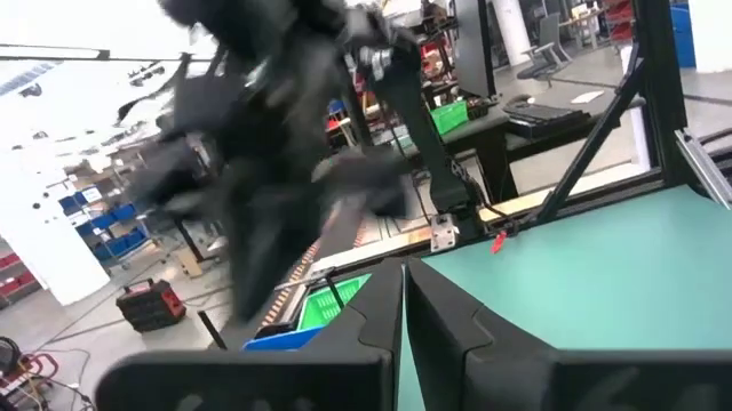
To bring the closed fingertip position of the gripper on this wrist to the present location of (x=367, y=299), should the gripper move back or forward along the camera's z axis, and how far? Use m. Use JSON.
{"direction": "back", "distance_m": 0.033}

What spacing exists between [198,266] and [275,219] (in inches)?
171.61

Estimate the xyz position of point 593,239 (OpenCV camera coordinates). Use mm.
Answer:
(366, 49, 601)

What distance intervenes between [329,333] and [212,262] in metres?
4.616

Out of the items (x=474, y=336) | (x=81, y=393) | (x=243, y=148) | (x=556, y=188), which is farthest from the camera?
(x=81, y=393)

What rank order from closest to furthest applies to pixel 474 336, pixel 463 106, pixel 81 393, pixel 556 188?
pixel 474 336 → pixel 556 188 → pixel 463 106 → pixel 81 393

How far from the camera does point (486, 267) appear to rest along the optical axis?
649mm

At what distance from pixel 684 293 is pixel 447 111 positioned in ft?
2.668

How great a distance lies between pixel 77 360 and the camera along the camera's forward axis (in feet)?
10.871

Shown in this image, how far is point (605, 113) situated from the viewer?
623mm

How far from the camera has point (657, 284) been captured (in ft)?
1.523

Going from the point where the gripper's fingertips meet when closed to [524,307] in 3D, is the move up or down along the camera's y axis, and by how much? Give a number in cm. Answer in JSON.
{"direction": "down", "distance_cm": 12.1}

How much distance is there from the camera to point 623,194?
25.92 inches

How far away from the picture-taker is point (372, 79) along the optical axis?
21.18 inches

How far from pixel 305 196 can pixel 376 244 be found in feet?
2.328

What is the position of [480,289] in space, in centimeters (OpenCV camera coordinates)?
(18.1, 13.1, 60.1)

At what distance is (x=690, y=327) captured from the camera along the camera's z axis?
0.395m

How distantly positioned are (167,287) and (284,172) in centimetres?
364.3

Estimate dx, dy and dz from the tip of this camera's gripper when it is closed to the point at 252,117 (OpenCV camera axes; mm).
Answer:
(-73, -68, 88)

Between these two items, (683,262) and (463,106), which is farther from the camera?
(463,106)

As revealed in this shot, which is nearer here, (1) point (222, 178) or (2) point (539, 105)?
(1) point (222, 178)

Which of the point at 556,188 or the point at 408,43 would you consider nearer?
the point at 408,43

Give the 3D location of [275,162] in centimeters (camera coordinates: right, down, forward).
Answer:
(-5.6, -2.7, 21.9)

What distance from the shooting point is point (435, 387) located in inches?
2.92

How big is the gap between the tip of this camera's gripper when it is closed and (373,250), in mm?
783

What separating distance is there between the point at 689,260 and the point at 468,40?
789mm

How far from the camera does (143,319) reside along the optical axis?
3.323 m
